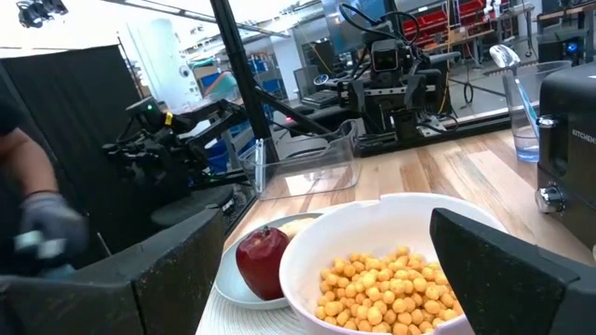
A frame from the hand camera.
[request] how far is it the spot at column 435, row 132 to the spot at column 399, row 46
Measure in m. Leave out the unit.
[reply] 0.26
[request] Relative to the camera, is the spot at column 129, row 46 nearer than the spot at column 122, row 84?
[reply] no
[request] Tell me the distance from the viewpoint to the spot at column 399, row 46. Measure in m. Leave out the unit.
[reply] 0.55
